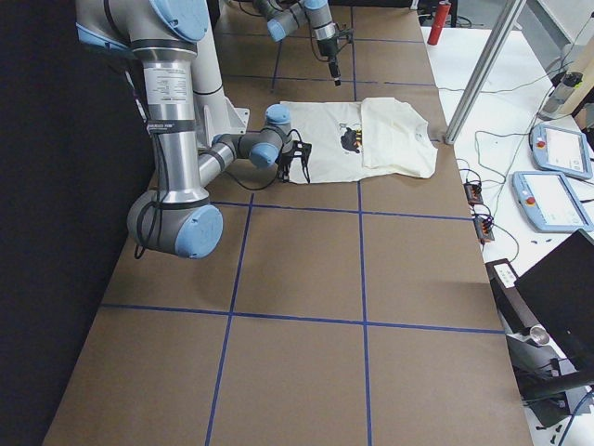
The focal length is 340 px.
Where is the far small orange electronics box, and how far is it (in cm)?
(472, 190), 138.3 cm
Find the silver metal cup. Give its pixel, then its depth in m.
(538, 333), 1.069 m
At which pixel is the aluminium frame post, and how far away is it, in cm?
(508, 16), 102.3 cm
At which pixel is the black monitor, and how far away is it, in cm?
(559, 289), 86.4 cm
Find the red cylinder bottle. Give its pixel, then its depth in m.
(443, 13), 1.944 m
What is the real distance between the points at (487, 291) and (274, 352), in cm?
68.2
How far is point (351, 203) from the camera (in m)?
1.259
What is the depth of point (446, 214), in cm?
123.1
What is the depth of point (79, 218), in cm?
98.7
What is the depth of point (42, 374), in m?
0.885
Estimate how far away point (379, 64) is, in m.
1.785
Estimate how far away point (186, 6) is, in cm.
59.0
